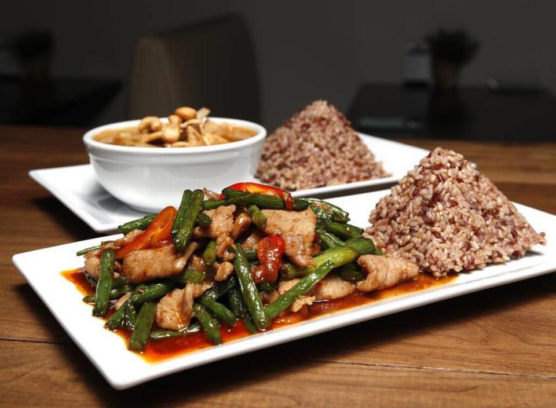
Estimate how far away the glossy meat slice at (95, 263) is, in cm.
57.5
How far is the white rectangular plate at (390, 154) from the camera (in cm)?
75.8
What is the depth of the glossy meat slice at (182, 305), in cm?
53.9
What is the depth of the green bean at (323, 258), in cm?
57.2
